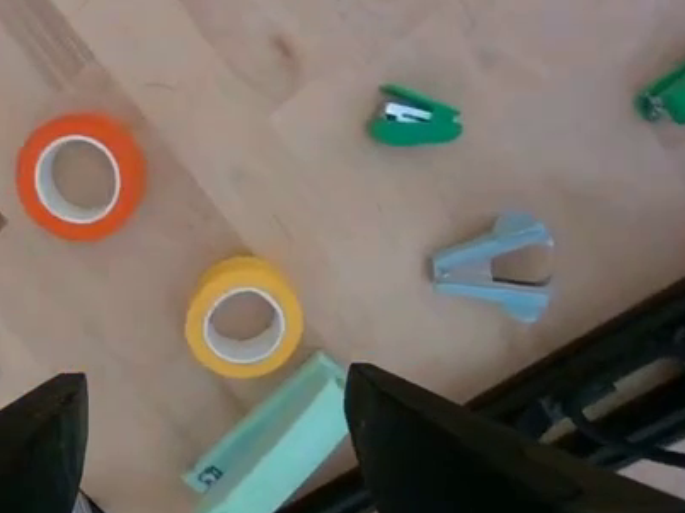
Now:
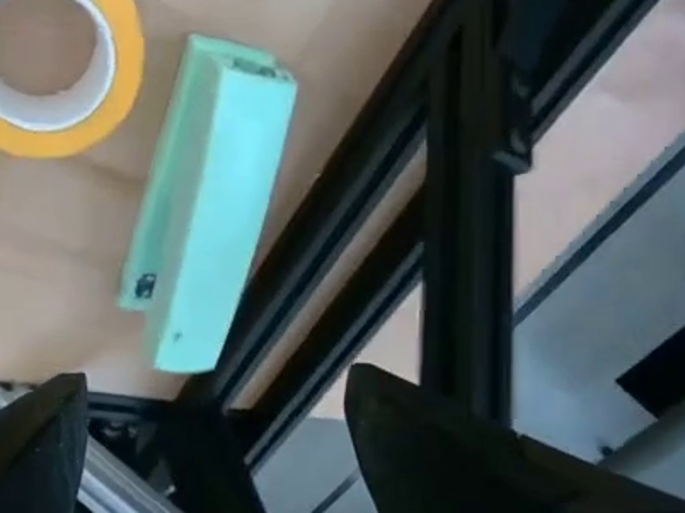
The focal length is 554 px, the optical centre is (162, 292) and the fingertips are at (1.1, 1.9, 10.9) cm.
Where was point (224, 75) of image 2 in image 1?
[328, 383]
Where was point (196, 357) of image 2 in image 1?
out of view
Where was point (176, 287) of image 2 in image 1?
[239, 484]
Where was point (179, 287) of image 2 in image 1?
[241, 485]
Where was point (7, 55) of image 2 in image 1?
[224, 311]
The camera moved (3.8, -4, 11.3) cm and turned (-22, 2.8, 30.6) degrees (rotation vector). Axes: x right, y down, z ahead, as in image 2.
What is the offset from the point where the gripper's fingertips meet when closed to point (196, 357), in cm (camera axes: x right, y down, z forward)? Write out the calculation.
Match in image 1: out of view, so can't triangulate
Depth ≈ 21.4 cm
Right of the camera = (x − centre x) × depth / focal length = (196 − 162) × 21.4 / 554 = 1.3 cm
Down from the camera = (y − centre y) × depth / focal length = (357 − 292) × 21.4 / 554 = 2.5 cm
From the fingertips = (right, down, depth) − fingertips = (1.3, 2.5, 21.4) − (1.1, 1.9, 10.9) = (0.2, 0.6, 10.5) cm
Between the fingers? no
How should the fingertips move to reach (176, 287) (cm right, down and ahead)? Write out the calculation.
Match in image 1: (239, 484)
Lens distortion: small
Corrected for the turn = (239, 484) rotated by (22, -2.8, -30.6) degrees = (238, 218)
Parallax in y = 218 − 287 = -69 px
Pixels from centre = 218 − 292 = -74 px
Depth = (focal length × move down − pixels from centre × move ahead) / parallax = (554 × (-4) − (-74) × 11.3) / (-69) = (-2216 − (-836.2)) / (-69) = -1379.8 / (-69) = 20.0 cm
Right of the camera = (x − centre x) × depth / focal length = (176 − 162) × 20.0 / 554 = 0.5 cm
Down from the camera = (y − centre y) × depth / focal length = (287 − 292) × 20.0 / 554 = -0.2 cm
From the fingertips = (right, down, depth) − fingertips = (0.5, -0.2, 20.0) − (1.1, 1.9, 10.9) = (-0.6, -2.1, 9.1) cm
Between the fingers? no
